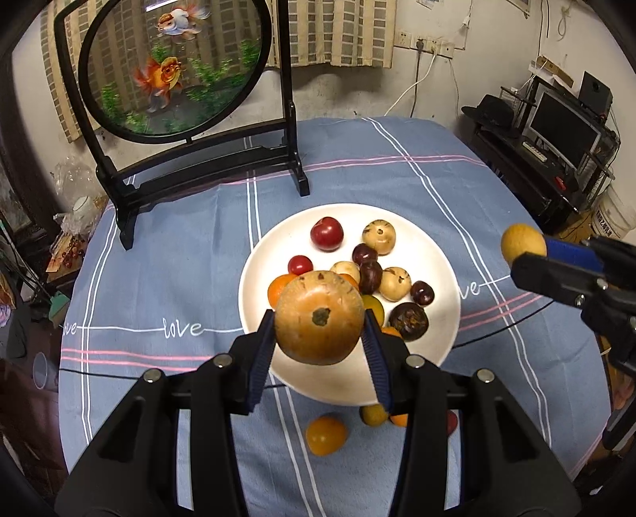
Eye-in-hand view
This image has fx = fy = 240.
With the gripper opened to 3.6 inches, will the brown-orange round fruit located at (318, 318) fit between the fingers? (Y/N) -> Y
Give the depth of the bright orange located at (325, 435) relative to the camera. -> 6.9 inches
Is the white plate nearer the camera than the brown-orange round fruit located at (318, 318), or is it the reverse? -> the brown-orange round fruit
